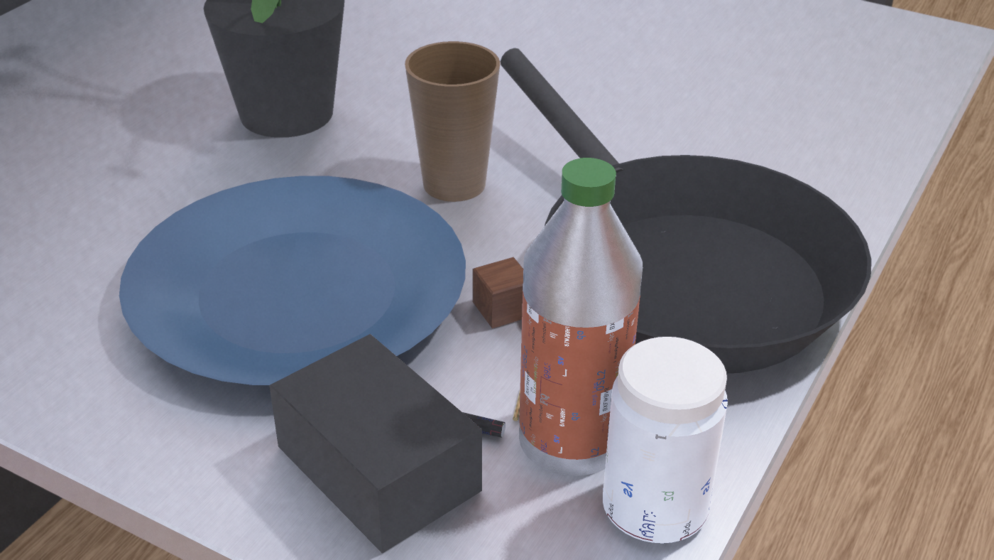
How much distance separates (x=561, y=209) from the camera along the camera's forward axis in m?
0.691

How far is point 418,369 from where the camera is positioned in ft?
2.807

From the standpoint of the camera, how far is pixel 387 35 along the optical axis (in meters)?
1.260

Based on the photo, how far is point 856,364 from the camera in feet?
6.055

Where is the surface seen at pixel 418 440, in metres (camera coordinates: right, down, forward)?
(-0.046, 0.095, 0.722)

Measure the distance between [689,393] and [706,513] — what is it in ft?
0.335

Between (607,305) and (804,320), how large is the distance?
259 mm

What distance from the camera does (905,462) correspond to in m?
1.686

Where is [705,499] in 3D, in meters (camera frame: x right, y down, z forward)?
(0.123, 0.130, 0.720)

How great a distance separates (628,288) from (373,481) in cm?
18.3

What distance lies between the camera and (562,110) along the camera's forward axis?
1.025 meters

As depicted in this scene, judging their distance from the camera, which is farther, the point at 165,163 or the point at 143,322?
the point at 165,163

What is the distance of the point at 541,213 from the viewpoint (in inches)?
39.68

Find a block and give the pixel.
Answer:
[498,291]

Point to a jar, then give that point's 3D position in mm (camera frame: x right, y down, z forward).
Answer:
[664,439], at (92, 88, 674)

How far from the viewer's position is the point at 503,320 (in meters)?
0.890

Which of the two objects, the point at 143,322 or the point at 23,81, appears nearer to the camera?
the point at 143,322

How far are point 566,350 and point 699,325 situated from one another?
0.206 m

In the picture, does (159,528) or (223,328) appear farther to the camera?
(223,328)
